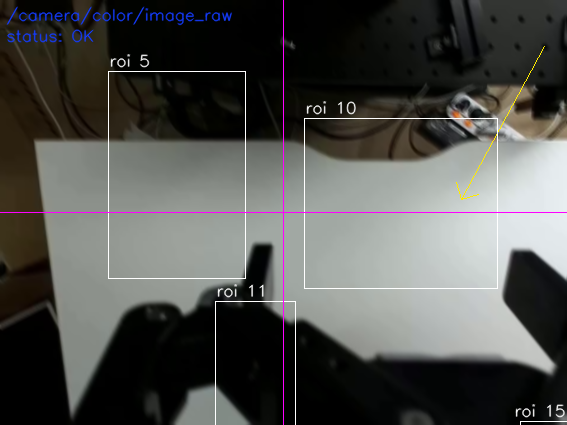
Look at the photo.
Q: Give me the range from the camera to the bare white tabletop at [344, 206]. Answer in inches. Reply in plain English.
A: Estimated at 26.6 inches.
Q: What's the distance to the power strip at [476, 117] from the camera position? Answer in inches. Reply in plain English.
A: I'd estimate 46.4 inches.
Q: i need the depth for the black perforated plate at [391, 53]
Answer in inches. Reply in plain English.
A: It's about 23.2 inches away.
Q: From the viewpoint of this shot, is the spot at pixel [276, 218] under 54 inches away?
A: yes
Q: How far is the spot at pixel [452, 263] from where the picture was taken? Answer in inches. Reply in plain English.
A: About 25.5 inches from the camera.
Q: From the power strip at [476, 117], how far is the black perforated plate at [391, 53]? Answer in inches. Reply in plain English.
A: Estimated: 27.9 inches.
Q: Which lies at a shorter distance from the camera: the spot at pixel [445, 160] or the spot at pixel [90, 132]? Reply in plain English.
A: the spot at pixel [445, 160]
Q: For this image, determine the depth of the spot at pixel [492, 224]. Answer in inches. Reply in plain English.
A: Somewhere near 24.5 inches.
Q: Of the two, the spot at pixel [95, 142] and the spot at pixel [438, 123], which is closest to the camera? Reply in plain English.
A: The spot at pixel [95, 142], it seems.
